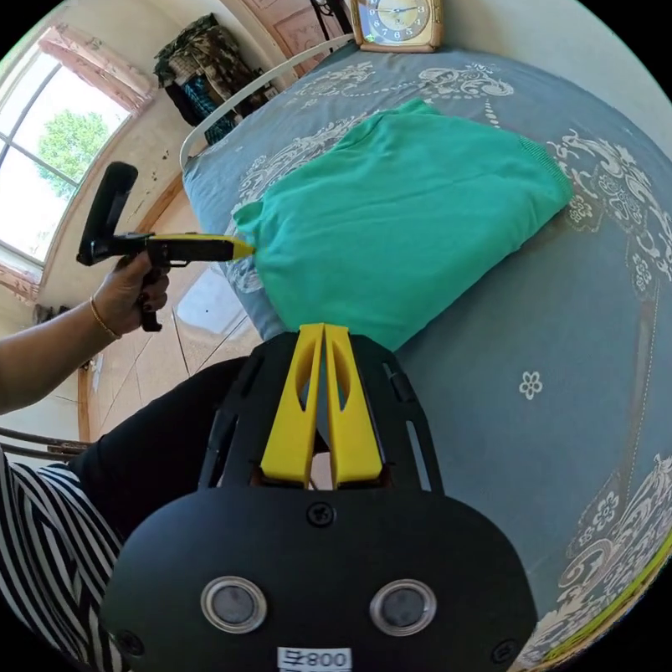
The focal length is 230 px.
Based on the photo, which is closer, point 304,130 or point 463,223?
point 463,223

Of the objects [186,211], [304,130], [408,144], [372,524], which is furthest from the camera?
[186,211]

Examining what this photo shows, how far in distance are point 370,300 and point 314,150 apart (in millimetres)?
399

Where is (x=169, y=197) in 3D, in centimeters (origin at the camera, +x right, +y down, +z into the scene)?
(-199.1, -169.3, 208.6)

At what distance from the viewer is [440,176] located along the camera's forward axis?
0.24 meters

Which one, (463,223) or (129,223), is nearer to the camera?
(463,223)

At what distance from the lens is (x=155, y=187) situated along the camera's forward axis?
1943 mm

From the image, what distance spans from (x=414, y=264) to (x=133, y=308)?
0.36 meters

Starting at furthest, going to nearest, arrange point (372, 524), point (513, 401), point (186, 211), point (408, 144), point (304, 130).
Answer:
point (186, 211), point (304, 130), point (408, 144), point (513, 401), point (372, 524)

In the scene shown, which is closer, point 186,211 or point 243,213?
point 243,213

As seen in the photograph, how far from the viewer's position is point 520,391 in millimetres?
187

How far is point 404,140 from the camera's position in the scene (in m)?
0.27

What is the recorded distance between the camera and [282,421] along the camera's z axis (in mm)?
72

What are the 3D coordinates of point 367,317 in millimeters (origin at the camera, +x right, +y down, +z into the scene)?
(31, -18, 225)

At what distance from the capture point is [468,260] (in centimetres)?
20.4

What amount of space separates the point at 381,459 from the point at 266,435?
3.6 cm

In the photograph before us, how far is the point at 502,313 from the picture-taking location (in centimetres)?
21.3

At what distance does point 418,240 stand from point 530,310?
0.14m

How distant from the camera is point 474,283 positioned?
234 mm

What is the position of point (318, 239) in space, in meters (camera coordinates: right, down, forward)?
(-0.020, -0.112, 0.258)

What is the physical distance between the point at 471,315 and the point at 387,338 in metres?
0.10

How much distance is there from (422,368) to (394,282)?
9.1 cm

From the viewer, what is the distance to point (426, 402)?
220 mm
